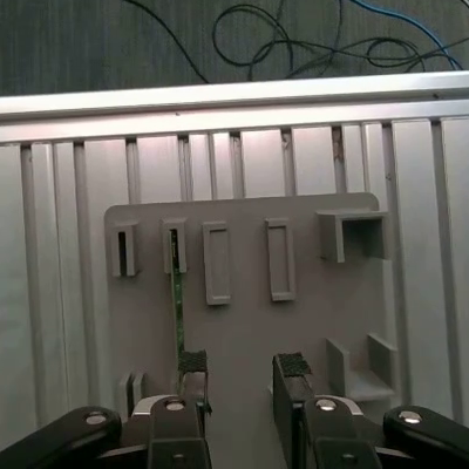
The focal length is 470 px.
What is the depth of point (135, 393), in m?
0.320
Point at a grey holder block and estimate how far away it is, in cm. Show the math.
Pixel: (373, 383)
Edges: (327, 369), (395, 367)
Apparent size = sqrt((395 - 327)^2 + (369 - 367)^2) = 68 px
Physical size ≈ 4.6 cm
Depth = focal length * physical size / apparent size = 470 * 4.6 / 68 = 31.8 cm
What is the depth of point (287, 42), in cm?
121.3
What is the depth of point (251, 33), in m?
1.210
